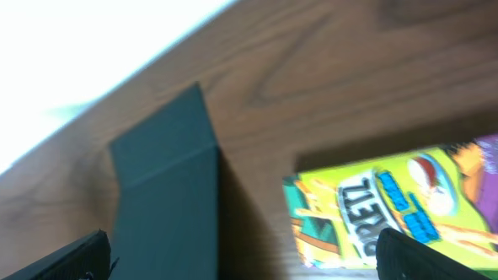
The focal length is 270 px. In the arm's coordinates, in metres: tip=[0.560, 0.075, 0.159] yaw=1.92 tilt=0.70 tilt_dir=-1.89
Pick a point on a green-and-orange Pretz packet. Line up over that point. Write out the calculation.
Green-and-orange Pretz packet: pixel (431, 192)
Going straight down, the gripper lands at: (339, 194)
Gap right in the picture: about 0.059 m
Gap up in the picture: about 0.007 m
Picture right, in the arm's axes = (cos(yaw), sin(yaw)) = (cos(1.92), sin(1.92)) = (-0.342, 0.940)
Picture up, in the arm's axes = (-sin(yaw), cos(yaw)) = (-0.940, -0.342)
Move = gap right * picture right + gap up * picture up = 0.059 * (-0.342, 0.940) + 0.007 * (-0.940, -0.342) = (-0.027, 0.053) m
Goal = tip + move = (0.560, 0.075) + (-0.027, 0.053) = (0.533, 0.128) m
Distance to move = sqrt((-0.027)^2 + 0.053^2) = 0.059 m
Lined up before moving (within 0.02 m)? 0.059 >= 0.02, so no
